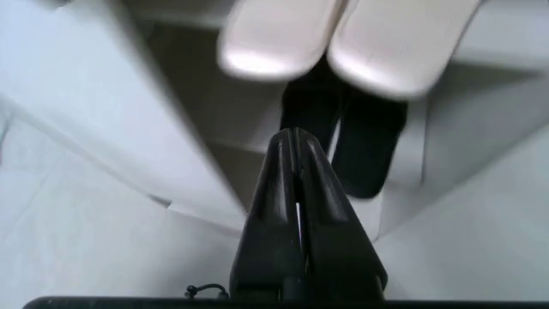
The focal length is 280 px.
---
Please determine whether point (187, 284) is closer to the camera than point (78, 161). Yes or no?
yes
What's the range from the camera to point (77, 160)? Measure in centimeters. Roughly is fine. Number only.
91
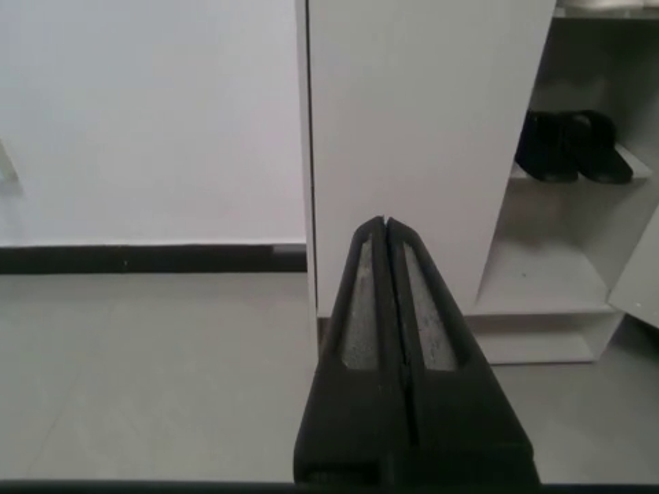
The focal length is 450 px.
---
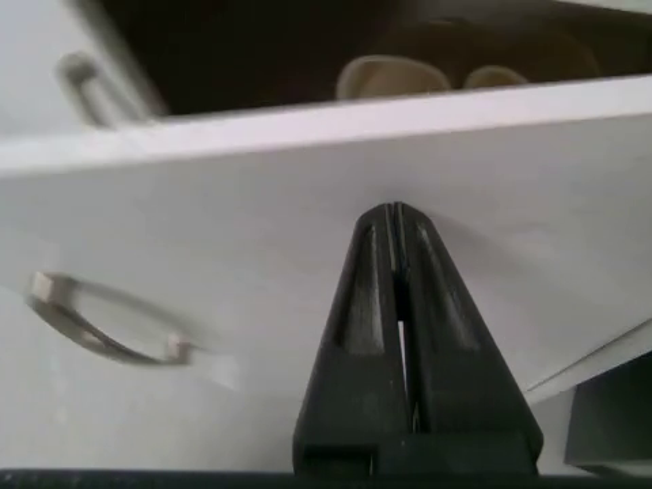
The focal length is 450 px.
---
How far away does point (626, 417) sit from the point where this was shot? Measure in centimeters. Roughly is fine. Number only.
61
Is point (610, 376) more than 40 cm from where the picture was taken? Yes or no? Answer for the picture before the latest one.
yes
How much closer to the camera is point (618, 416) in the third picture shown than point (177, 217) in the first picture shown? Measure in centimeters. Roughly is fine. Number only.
14
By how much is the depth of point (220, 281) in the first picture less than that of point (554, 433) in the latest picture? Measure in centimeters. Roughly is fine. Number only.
14
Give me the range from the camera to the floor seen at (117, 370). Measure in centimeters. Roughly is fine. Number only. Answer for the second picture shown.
78
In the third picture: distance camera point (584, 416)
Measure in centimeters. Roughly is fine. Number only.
76
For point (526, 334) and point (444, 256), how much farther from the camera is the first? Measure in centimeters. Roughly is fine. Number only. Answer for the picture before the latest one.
19
